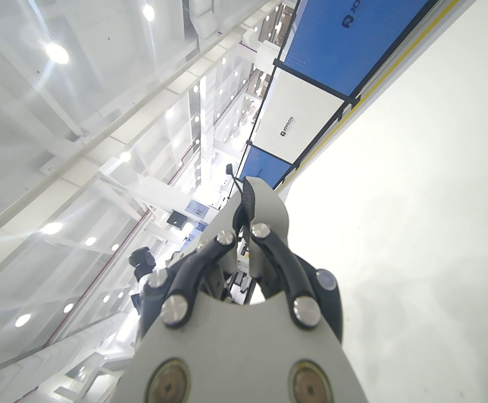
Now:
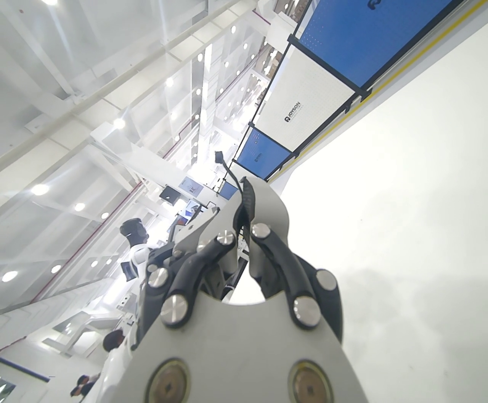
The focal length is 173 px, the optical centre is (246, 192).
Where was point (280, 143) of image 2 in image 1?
[279, 156]
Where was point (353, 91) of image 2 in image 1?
[342, 100]
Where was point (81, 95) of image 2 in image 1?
[90, 136]
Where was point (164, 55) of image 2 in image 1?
[163, 91]
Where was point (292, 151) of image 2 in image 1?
[292, 163]
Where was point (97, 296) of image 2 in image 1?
[110, 334]
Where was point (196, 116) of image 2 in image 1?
[197, 141]
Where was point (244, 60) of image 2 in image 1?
[236, 85]
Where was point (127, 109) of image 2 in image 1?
[132, 143]
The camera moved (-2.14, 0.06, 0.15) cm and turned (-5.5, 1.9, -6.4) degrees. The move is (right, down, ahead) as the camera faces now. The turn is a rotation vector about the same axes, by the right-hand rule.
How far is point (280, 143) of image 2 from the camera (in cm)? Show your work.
In image 1: (279, 156)
Lens distortion: small
Corrected for the turn = (279, 156) rotated by (5.5, -1.9, 6.4) degrees = (279, 142)
Parallax in x = 279 - 280 = -1 px, too small to triangulate
Estimated depth ~ 290.5 cm
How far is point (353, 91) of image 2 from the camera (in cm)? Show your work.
In image 1: (342, 100)
Lens distortion: small
Corrected for the turn = (342, 100) rotated by (5.5, -1.9, 6.4) degrees = (350, 91)
Parallax in x = 350 - 353 = -3 px, too small to triangulate
Estimated depth ~ 194.1 cm
